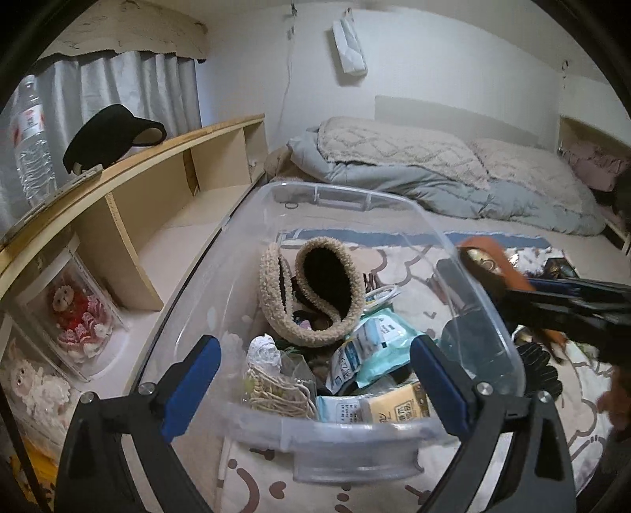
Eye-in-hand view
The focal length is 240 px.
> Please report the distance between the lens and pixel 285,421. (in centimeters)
10.4 centimeters
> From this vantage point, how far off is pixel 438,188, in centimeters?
74.8 centimeters
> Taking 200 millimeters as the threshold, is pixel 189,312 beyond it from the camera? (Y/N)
N
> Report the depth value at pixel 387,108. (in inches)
38.1 inches
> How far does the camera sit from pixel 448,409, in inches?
2.7 inches
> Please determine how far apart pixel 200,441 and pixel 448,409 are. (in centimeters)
32.1 centimeters
